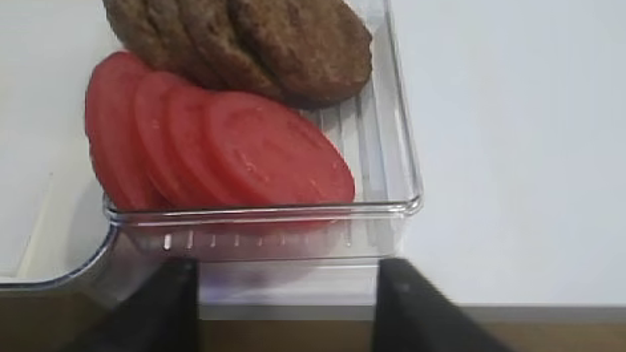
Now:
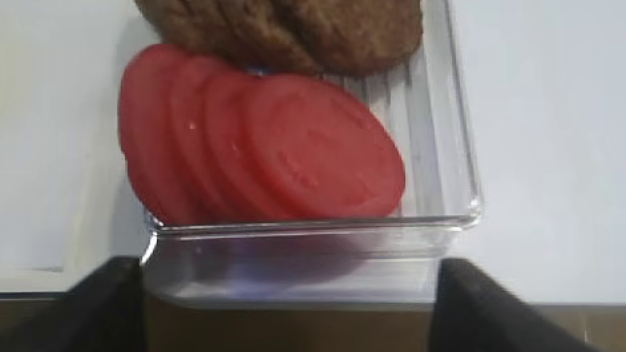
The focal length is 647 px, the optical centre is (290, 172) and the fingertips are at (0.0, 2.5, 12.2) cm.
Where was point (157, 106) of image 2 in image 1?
[123, 104]
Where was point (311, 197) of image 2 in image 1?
[266, 190]
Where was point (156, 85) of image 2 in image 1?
[122, 86]
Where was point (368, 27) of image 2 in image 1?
[321, 57]
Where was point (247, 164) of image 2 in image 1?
[206, 159]
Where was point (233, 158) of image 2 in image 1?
[193, 153]
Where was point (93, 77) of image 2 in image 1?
[62, 104]
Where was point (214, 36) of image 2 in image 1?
[179, 55]
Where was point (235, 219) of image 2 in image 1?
[192, 206]
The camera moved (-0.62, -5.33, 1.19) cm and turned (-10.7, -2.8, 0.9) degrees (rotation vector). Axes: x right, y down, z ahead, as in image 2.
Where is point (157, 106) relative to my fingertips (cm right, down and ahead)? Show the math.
Match in image 1: (123, 104)
Lens distortion: small
Corrected for the turn = (123, 104) rotated by (10.7, 2.8, -0.9) degrees = (149, -18)
Shift in y = -18 - 106 = -124 px
Pixels from centre = -18 - 172 = -190 px
Depth = (focal length * move down - pixels from centre * move ahead) / shift = (647 * (-5.33) - (-190) * 1.19) / (-124) = (-3448.51 - (-226.1)) / (-124) = -3222.41 / (-124) = 26.0 cm
Right of the camera = (x - centre x) * depth / focal length = (157 - 290) * 26.0 / 647 = -5.3 cm
Down from the camera = (y - centre y) * depth / focal length = (106 - 172) * 26.0 / 647 = -2.7 cm
Offset = (right, down, depth) - fingertips = (-5.3, -2.7, 26.0) - (0.0, 2.5, 12.2) = (-5.3, -5.2, 13.8) cm
Would the fingertips close on that exact spot? no
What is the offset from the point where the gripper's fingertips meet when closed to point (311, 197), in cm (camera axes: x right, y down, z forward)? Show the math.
Match in image 1: (266, 190)
Lens distortion: small
Corrected for the turn = (266, 190) rotated by (10.7, 2.8, -0.9) degrees = (297, 68)
Shift in y = 68 - 197 = -129 px
Pixels from centre = 68 - 172 = -104 px
Depth = (focal length * move down - pixels from centre * move ahead) / shift = (647 * (-5.33) - (-104) * 1.19) / (-129) = (-3448.51 - (-123.76)) / (-129) = -3324.75 / (-129) = 25.8 cm
Right of the camera = (x - centre x) * depth / focal length = (311 - 290) * 25.8 / 647 = 0.8 cm
Down from the camera = (y - centre y) * depth / focal length = (197 - 172) * 25.8 / 647 = 1.0 cm
Offset = (right, down, depth) - fingertips = (0.8, 1.0, 25.8) - (0.0, 2.5, 12.2) = (0.8, -1.5, 13.6) cm
Would the fingertips close on that exact spot? no
